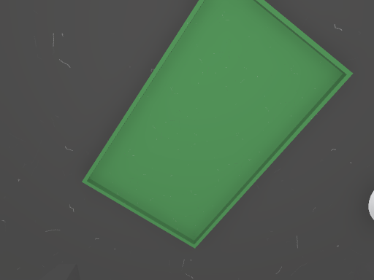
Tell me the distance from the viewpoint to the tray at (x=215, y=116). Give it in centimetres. Looks like 35 cm.
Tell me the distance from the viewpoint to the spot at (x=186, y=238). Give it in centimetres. Looks like 41 cm.
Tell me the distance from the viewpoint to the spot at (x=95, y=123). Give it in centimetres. Looks like 36 cm.
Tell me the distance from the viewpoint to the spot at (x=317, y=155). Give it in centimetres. Looks like 37 cm.
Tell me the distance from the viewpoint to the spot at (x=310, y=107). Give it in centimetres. Looks like 34 cm.
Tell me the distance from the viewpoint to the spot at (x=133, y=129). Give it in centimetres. Looks like 36 cm.
